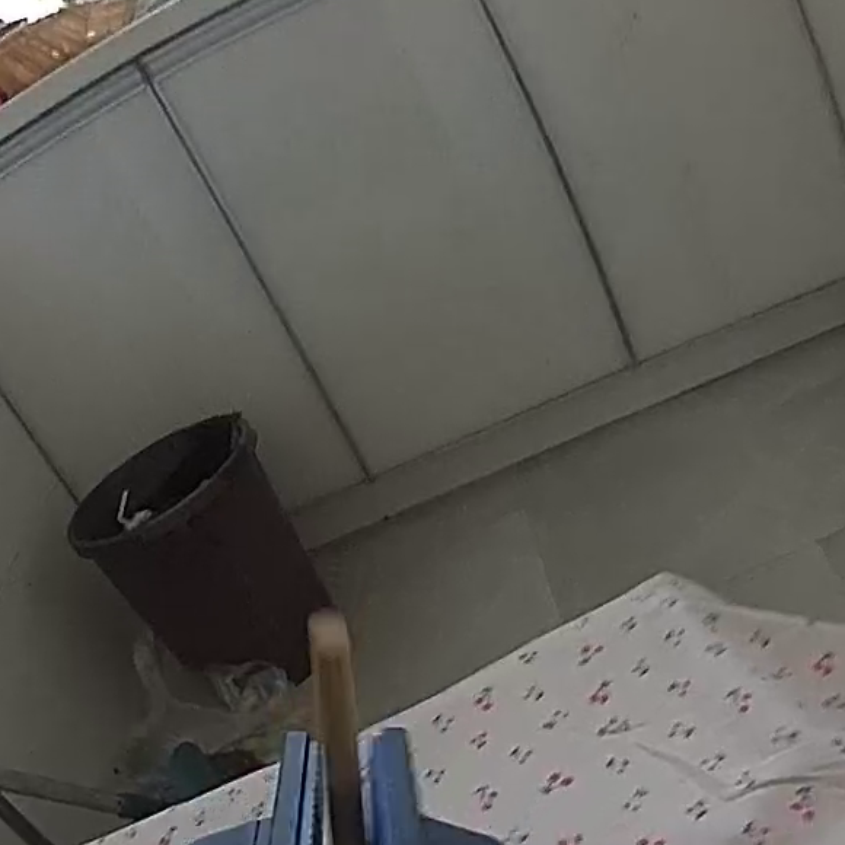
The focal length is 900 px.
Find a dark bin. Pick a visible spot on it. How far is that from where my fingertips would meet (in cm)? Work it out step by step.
Where the fingertips would meet: pixel (349, 790), depth: about 12.9 cm
Dark bin: pixel (216, 568), depth: about 101.5 cm
Forward = object depth - fingertip depth = 101.5 - 12.9 = 88.6 cm
Right of the fingertips: about -14.4 cm
Down from the fingertips: about -0.7 cm
Straight-line distance = sqrt(forward^2 + right^2 + down^2) = sqrt(88.6^2 + (-14.4)^2 + (-0.7)^2) = 89.8 cm
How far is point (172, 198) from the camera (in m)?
1.05
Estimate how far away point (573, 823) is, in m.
0.44
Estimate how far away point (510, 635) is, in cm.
101.5
